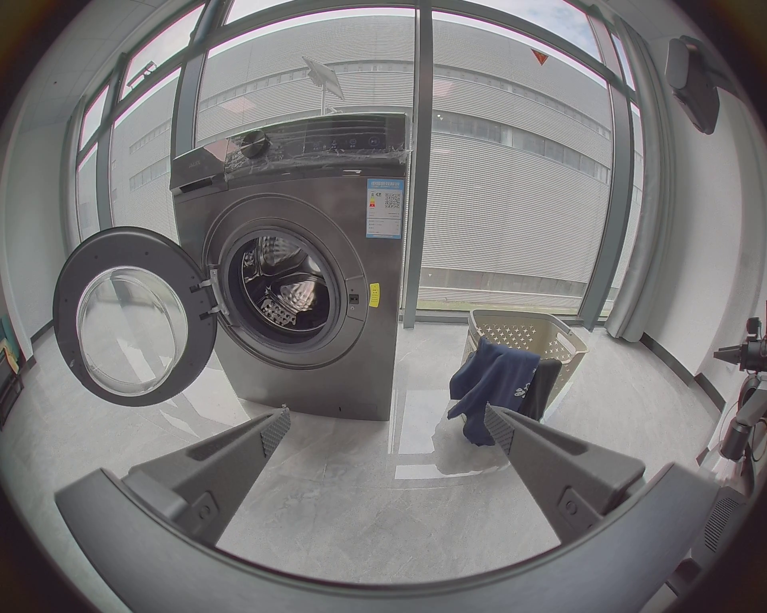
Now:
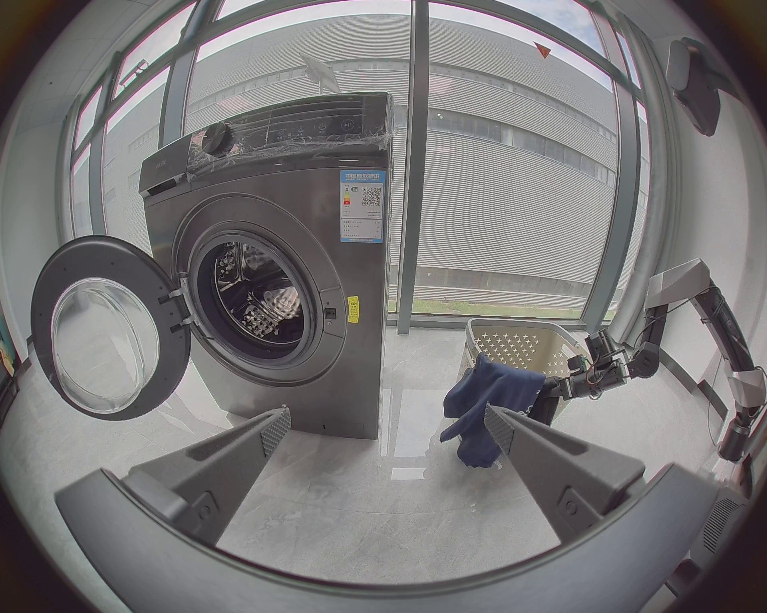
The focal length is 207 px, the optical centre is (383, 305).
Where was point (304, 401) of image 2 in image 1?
[320, 386]
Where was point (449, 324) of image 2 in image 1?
[451, 319]
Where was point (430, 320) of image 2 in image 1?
[433, 315]
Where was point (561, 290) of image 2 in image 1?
[561, 290]
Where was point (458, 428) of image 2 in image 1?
[463, 405]
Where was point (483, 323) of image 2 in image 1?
[484, 313]
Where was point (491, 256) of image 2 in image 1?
[491, 254]
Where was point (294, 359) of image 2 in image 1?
[317, 342]
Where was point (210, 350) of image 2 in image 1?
[235, 337]
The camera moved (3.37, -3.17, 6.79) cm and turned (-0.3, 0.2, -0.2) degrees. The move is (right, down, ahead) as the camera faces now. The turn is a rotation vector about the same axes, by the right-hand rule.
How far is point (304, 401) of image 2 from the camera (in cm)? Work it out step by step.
In image 1: (320, 386)
Lens distortion: too large to triangulate
Estimated depth ≈ 50.7 cm
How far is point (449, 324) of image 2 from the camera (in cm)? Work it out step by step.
In image 1: (451, 319)
Lens distortion: small
With the camera's turn undone = (451, 319) rotated by (0.3, -0.2, 0.2) degrees = (450, 318)
Parallax in y = 318 − 324 = -6 px, too small to triangulate
Estimated depth ≈ 121.0 cm
